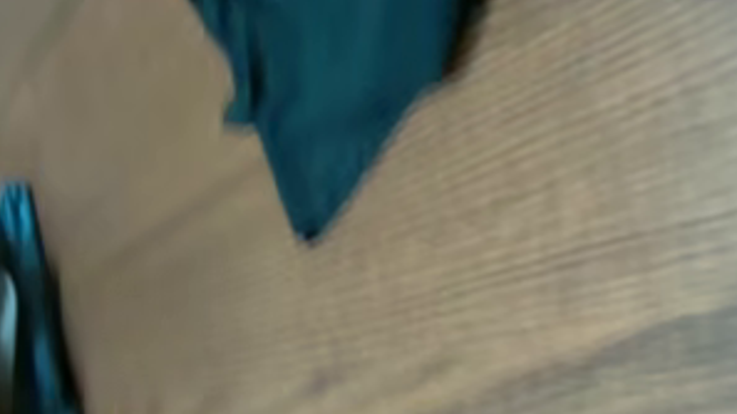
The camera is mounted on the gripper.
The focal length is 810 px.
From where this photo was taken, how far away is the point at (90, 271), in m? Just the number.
0.524

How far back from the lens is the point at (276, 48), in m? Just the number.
0.303

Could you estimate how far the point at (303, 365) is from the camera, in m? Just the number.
0.320

